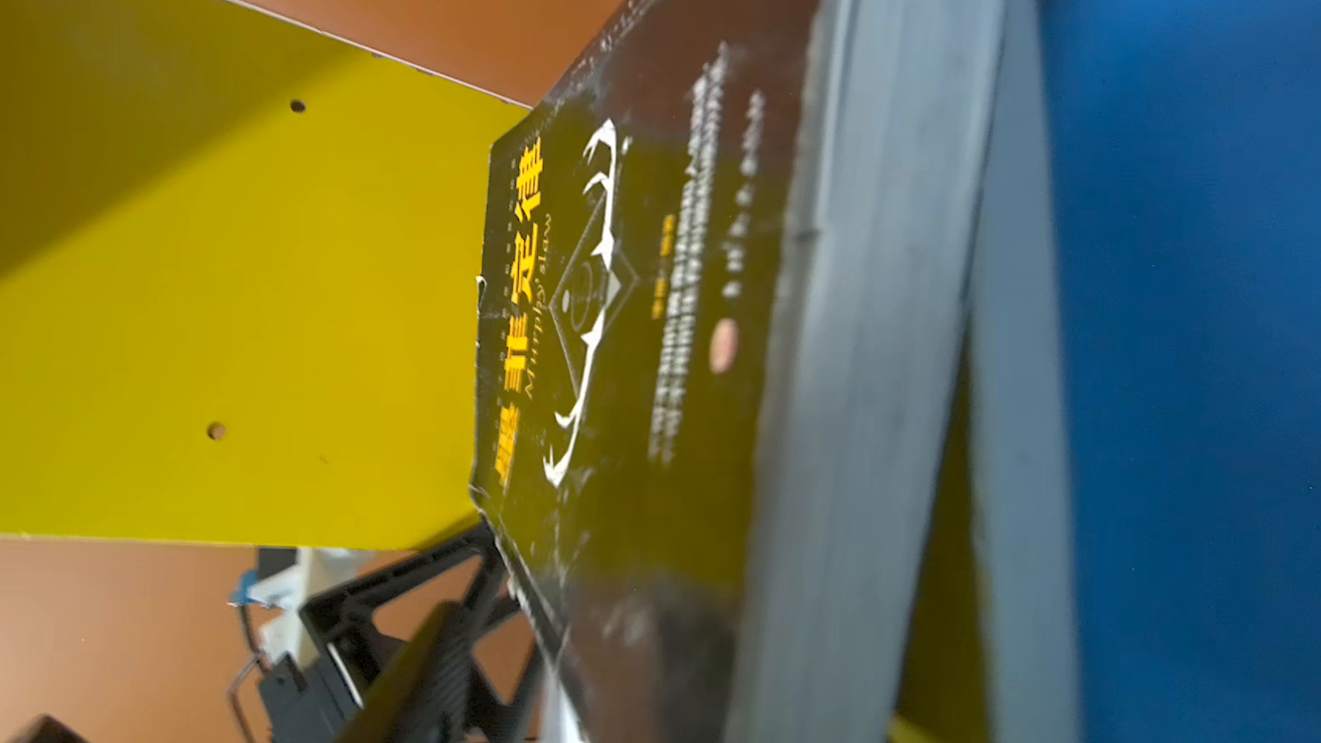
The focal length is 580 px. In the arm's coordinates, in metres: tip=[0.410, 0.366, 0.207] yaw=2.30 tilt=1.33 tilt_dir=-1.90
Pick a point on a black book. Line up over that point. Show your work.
Black book: at (739, 176)
Going straight down, the gripper lands at: (813, 633)
Gap right in the picture ≈ 0.059 m, after correcting for the viewing angle (in raw pixels, the point is left of the landing spot)
Gap up in the picture ≈ 0.039 m
Picture right, in the arm's axes = (cos(yaw), sin(yaw)) = (cos(2.30), sin(2.30)) = (-0.666, 0.746)
Picture up, in the arm's axes = (-sin(yaw), cos(yaw)) = (-0.746, -0.666)
Move = gap right × picture right + gap up × picture up = 0.059 × (-0.666, 0.746) + 0.039 × (-0.746, -0.666) = (-0.068, 0.018) m
New position = tip + move = (0.410, 0.366) + (-0.068, 0.018) = (0.342, 0.384) m
Distance to move = √((-0.068)² + 0.018²) = 0.070 m
Lined up to begin with (within 0.02 m)? 0.070 ≥ 0.02, so no
